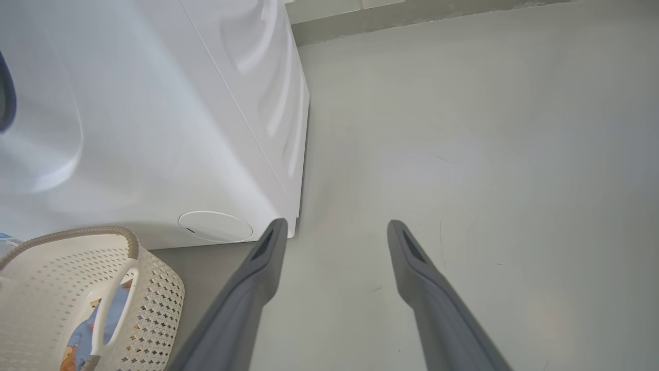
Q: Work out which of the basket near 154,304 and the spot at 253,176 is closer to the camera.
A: the spot at 253,176
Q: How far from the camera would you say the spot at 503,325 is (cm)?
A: around 30.2 centimeters
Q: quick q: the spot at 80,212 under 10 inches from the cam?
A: no
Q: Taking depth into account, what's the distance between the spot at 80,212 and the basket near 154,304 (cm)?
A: around 17.0 centimeters
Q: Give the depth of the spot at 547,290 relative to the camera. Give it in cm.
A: around 31.2 centimeters
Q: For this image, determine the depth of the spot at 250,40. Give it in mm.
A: around 318 millimeters
